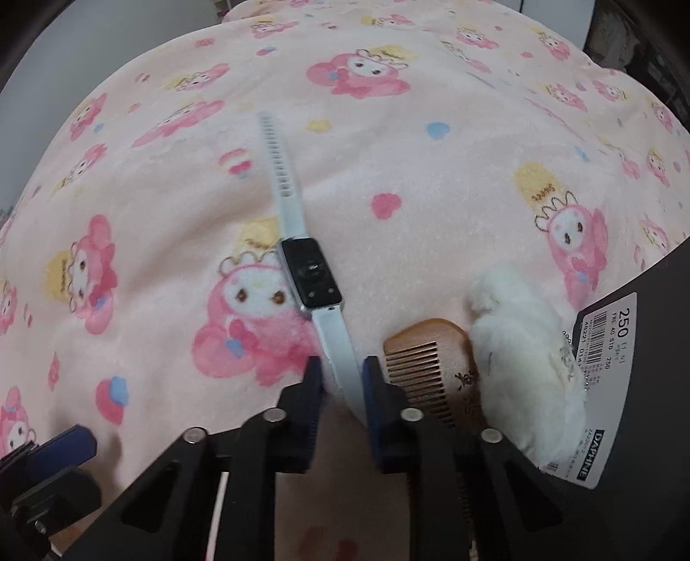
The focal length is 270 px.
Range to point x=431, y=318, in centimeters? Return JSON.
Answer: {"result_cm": 11.4}
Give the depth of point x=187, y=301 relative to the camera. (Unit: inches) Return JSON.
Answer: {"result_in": 5.0}
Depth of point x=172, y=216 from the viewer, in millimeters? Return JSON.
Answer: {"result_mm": 138}
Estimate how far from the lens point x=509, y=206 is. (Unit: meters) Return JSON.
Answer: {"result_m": 0.129}
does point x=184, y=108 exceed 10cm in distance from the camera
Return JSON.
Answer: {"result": true}
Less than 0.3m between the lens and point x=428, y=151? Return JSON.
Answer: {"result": true}
